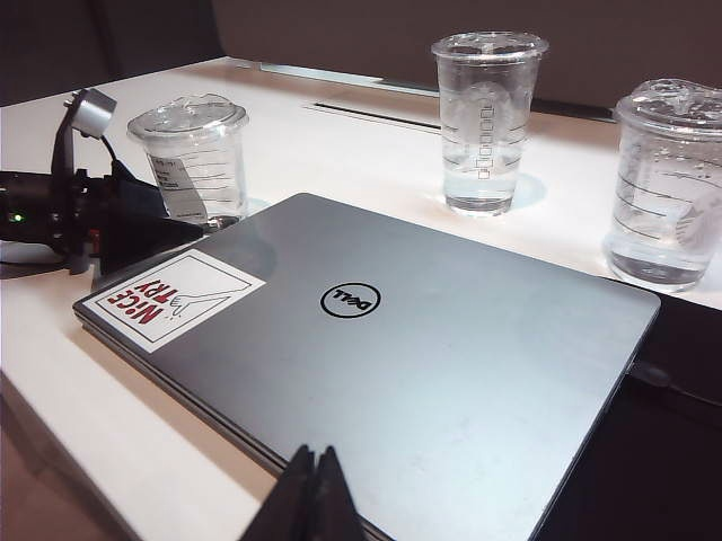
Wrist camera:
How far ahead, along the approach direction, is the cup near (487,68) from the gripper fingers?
36.2 centimetres
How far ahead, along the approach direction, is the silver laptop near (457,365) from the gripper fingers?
15.1 centimetres
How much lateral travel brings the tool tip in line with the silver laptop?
5.5 centimetres right
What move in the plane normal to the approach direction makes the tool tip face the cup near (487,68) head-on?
9.5 centimetres right; 0.6 centimetres up
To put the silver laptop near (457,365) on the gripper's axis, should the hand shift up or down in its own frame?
down
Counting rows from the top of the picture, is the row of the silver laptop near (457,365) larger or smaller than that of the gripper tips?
smaller
